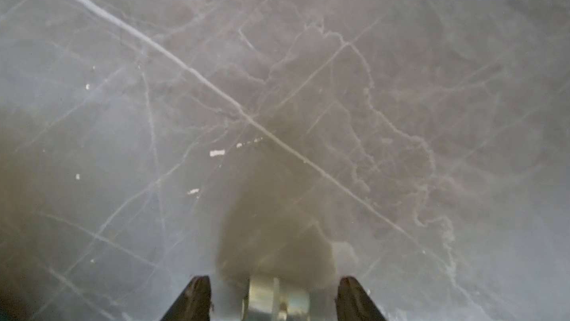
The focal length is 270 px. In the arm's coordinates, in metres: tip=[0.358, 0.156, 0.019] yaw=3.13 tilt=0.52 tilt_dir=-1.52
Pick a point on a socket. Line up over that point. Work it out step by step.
Socket: pixel (274, 307)
Going straight down, the gripper lands at: (267, 275)
Gap right in the image ~ 0.002 m
Gap up in the image ~ -0.012 m
Image right, in the arm's axes = (cos(yaw), sin(yaw)) = (cos(3.13), sin(3.13)) = (-1.000, 0.012)
Image up, in the arm's axes = (-sin(yaw), cos(yaw)) = (-0.012, -1.000)
Move = gap right * image right + gap up * image up = 0.002 * (-1.000, 0.012) + (-0.012) * (-0.012, -1.000) = (-0.002, 0.012) m
Goal = tip + move = (0.358, 0.156) + (-0.002, 0.012) = (0.356, 0.168) m
Length of the move = sqrt((-0.002)**2 + 0.012**2) = 0.012 m
Lined up to begin with (within 0.02 m)? 0.012 < 0.02, so yes
